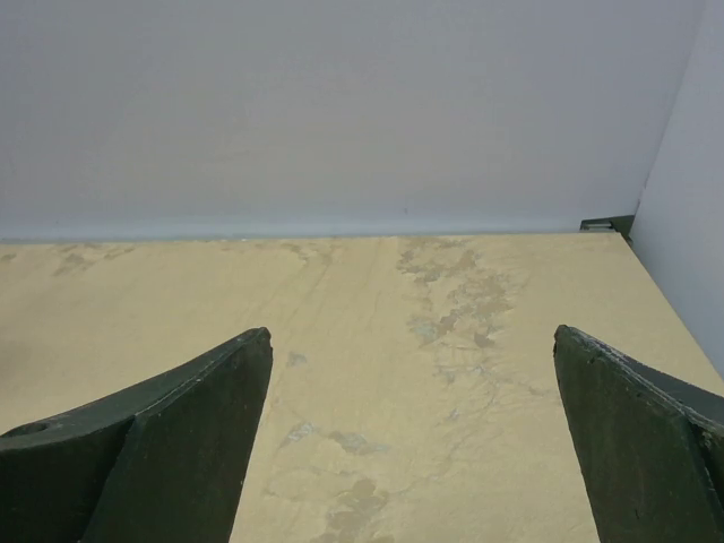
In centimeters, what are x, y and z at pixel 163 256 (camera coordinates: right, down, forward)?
(-20.3, -1.5, 53.0)

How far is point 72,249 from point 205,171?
0.536 ft

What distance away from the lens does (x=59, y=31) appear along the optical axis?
0.46 metres

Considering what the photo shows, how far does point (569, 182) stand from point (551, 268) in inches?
4.36

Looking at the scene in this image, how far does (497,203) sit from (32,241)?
0.52 meters

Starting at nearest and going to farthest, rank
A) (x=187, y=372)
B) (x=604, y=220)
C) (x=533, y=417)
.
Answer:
(x=187, y=372), (x=533, y=417), (x=604, y=220)

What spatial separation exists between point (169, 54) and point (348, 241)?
0.786ft

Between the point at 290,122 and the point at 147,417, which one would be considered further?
the point at 290,122

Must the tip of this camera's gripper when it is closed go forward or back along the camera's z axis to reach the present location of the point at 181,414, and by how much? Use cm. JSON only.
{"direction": "back", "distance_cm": 5.1}

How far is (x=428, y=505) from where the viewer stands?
296 millimetres

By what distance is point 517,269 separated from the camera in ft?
1.56

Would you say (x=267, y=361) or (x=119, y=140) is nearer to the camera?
(x=267, y=361)

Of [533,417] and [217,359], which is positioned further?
[533,417]

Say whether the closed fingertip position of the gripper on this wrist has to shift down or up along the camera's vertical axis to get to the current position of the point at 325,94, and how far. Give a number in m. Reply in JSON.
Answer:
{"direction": "up", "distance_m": 0.198}

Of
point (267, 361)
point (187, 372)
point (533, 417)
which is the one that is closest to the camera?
point (187, 372)

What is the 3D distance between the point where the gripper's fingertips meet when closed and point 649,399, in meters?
0.07

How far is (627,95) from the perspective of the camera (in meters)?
0.46

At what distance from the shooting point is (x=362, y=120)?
49.2cm

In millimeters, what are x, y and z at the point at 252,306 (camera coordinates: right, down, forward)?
(-97, 31, 458)

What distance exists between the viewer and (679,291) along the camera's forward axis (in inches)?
17.67

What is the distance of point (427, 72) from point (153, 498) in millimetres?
448

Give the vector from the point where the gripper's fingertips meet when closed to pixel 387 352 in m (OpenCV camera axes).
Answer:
(0.008, 0.038, 0.254)

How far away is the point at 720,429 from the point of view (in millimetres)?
67

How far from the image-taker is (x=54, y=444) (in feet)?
0.22

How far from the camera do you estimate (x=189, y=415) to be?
3.89 inches

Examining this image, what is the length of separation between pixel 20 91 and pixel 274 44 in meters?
0.25

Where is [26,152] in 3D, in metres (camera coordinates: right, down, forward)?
(-0.338, -0.121, 0.534)
